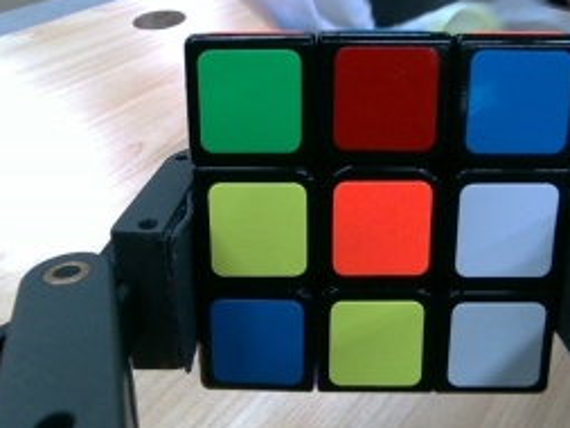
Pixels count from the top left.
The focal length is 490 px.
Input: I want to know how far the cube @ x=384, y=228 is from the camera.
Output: 81 millimeters
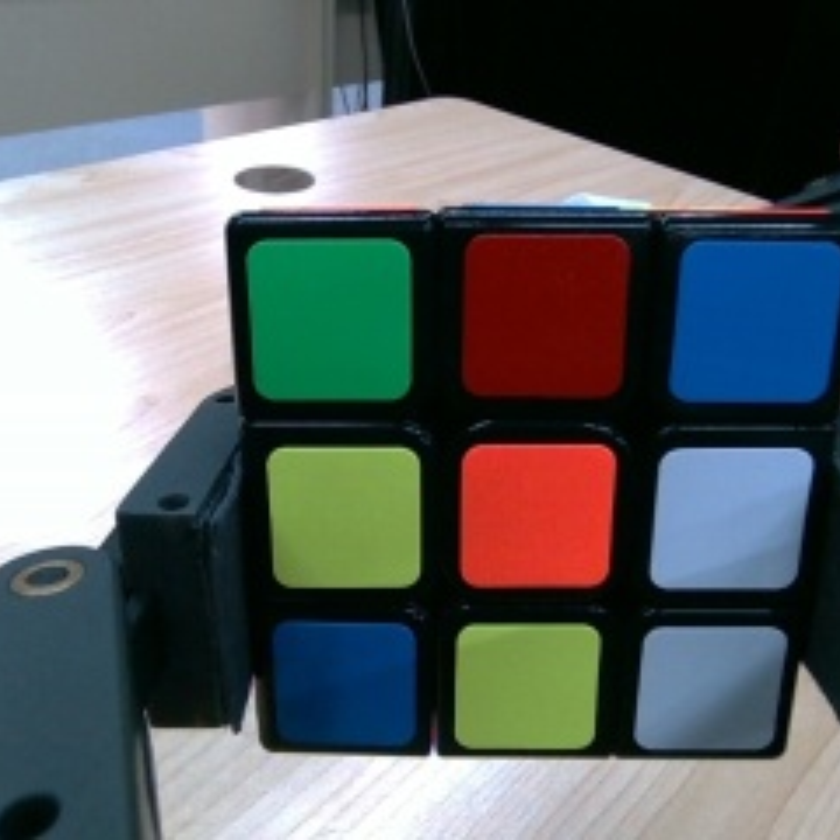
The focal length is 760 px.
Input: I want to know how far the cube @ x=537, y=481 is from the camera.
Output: 81 millimeters
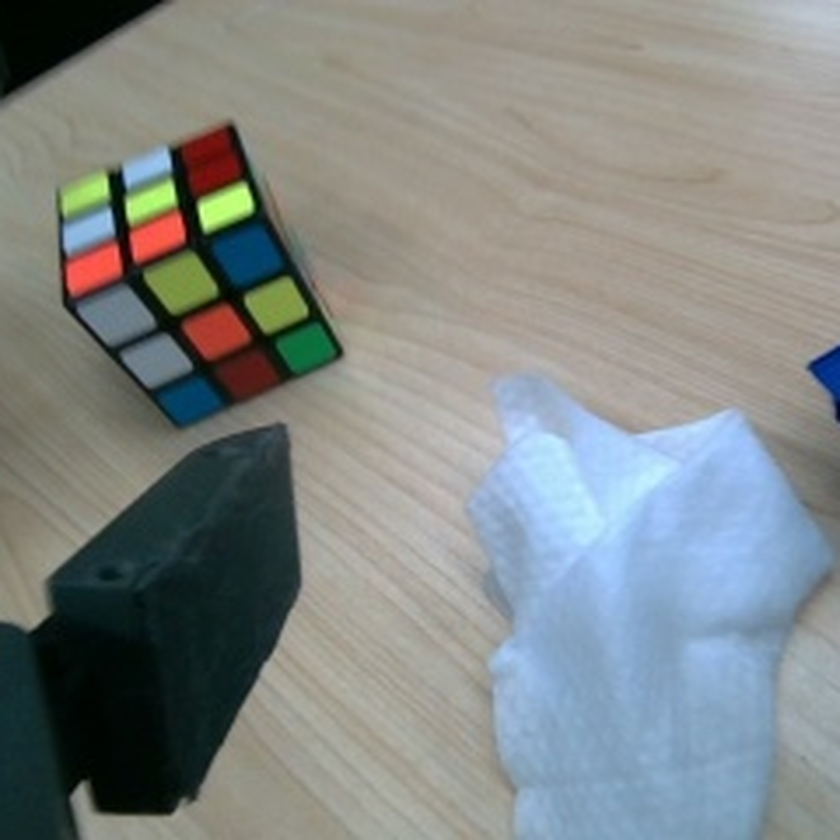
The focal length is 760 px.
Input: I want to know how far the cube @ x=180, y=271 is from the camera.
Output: 196 millimeters
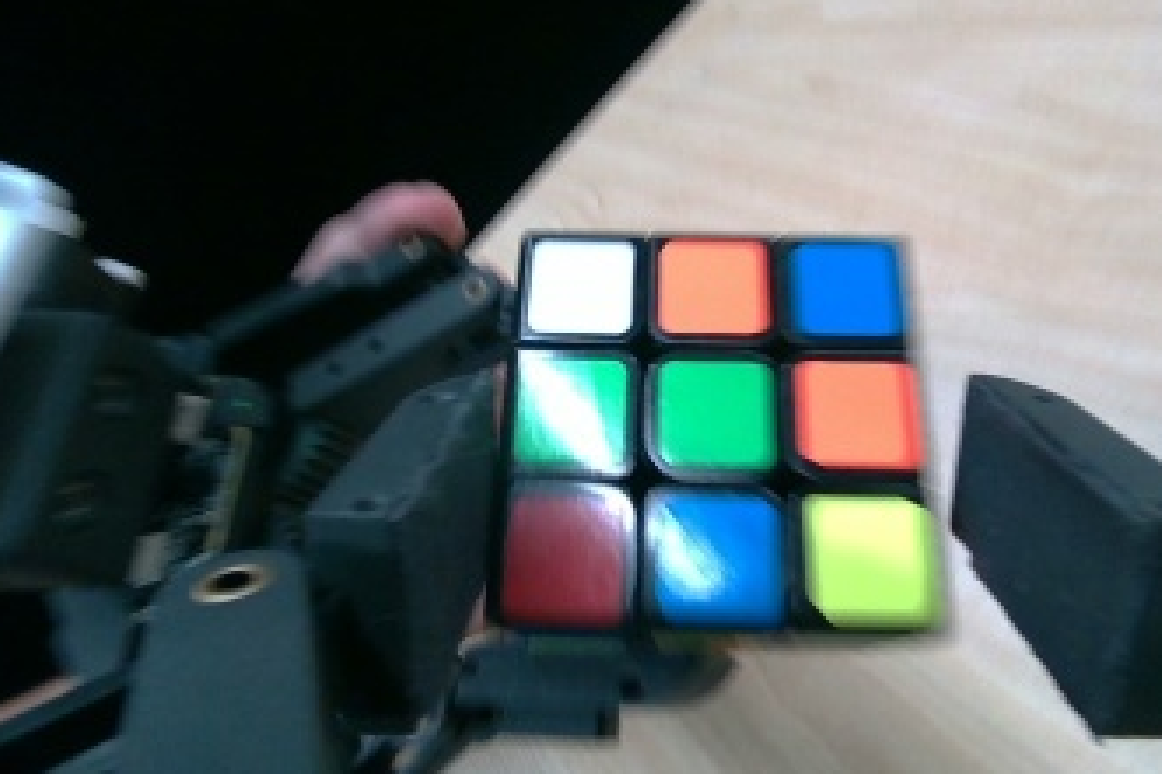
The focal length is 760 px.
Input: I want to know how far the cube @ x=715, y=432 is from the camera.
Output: 85 millimeters
